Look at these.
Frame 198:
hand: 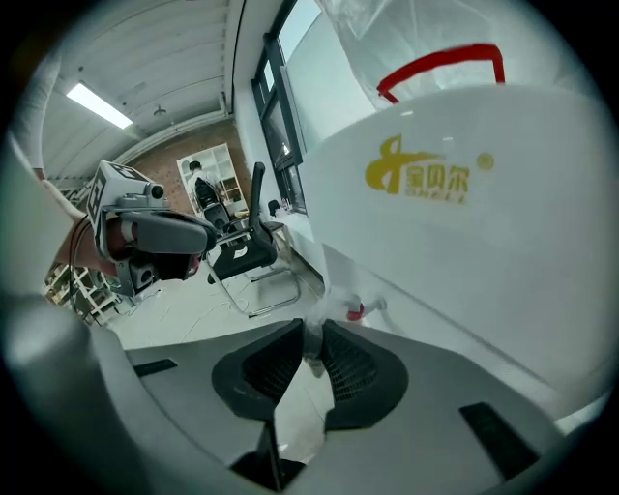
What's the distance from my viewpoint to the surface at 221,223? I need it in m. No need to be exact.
2.0
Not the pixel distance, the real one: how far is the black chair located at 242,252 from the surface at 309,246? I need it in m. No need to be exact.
0.5
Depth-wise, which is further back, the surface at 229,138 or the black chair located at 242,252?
surface at 229,138
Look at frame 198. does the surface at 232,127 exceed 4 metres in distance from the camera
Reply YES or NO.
NO
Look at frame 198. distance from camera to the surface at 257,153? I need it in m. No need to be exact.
1.9
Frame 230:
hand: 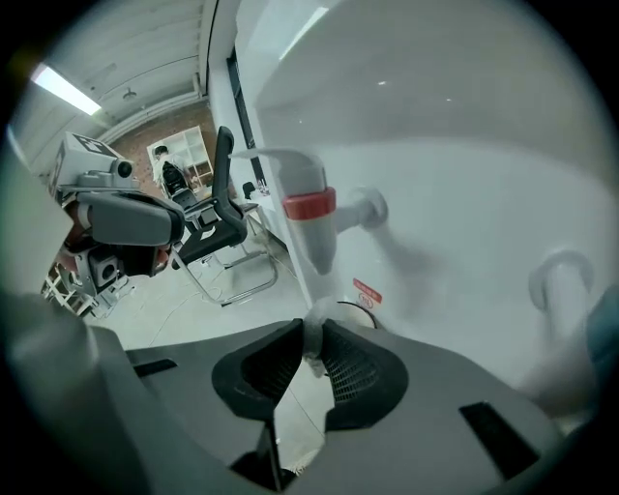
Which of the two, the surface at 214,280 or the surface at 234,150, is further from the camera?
surface at 234,150
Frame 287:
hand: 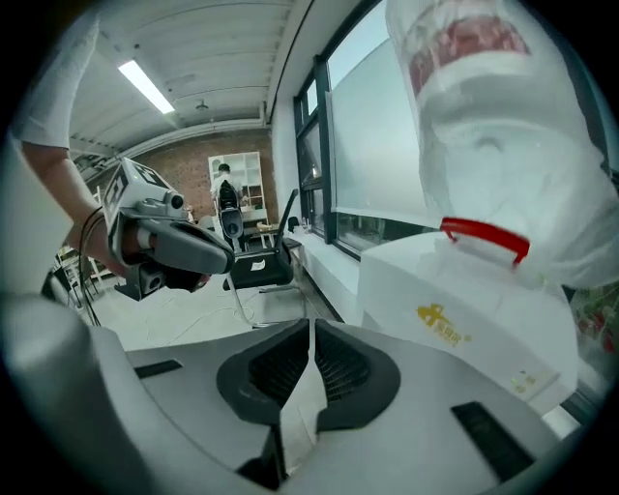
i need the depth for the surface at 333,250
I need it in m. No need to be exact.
1.5
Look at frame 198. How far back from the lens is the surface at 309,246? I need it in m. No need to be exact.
1.2
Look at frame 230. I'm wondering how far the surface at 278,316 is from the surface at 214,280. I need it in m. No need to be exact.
0.8
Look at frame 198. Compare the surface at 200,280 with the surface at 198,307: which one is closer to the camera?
surface at 198,307
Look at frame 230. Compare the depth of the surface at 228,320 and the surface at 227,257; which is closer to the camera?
surface at 228,320
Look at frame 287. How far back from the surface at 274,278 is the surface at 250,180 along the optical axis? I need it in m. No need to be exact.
1.8
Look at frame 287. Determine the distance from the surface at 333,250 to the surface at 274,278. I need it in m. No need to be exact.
0.8
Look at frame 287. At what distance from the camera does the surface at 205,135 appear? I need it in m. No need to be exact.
2.2
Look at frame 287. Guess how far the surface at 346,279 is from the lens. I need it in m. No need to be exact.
1.0
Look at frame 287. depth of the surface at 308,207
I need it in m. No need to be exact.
2.4
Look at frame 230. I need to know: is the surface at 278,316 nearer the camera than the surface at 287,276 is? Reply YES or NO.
YES
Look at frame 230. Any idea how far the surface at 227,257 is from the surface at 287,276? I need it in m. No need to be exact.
0.8
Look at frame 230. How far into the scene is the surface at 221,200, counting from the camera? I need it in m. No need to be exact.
0.7
